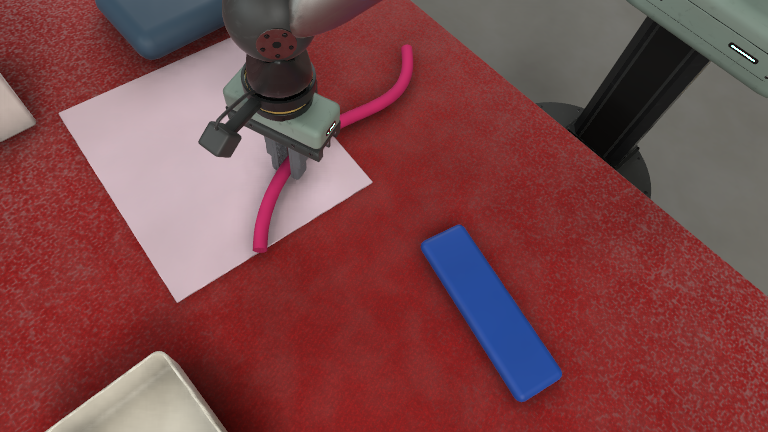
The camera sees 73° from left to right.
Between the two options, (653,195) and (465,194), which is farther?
(653,195)

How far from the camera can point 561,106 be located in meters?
1.366

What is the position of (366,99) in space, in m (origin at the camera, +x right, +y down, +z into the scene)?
(-0.023, -0.156, 0.700)

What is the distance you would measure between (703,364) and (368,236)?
0.396 meters

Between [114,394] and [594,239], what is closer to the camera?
[114,394]

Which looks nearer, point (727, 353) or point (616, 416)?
point (616, 416)

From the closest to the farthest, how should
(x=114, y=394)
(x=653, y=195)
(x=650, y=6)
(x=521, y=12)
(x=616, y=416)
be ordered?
(x=114, y=394) < (x=616, y=416) < (x=650, y=6) < (x=653, y=195) < (x=521, y=12)

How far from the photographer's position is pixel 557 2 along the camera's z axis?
191.8 centimetres

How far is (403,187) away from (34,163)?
0.434m

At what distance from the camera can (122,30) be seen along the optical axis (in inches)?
26.53

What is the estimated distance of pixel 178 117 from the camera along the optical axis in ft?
2.146

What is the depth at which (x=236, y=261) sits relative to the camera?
573mm

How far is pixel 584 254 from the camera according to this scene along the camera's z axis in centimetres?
62.2

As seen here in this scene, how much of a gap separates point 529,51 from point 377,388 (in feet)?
5.065

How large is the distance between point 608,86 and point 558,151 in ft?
1.859

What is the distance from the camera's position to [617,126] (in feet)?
3.915

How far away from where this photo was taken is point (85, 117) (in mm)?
641

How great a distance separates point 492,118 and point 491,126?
0.014m

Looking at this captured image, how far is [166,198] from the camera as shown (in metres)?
0.601

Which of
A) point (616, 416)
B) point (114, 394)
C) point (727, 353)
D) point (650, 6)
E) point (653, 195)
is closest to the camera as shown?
point (114, 394)

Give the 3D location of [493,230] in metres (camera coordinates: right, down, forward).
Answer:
(0.131, 0.017, 0.626)

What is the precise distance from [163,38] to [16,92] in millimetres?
192

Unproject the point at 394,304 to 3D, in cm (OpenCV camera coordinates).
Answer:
(1.2, 9.7, 57.1)
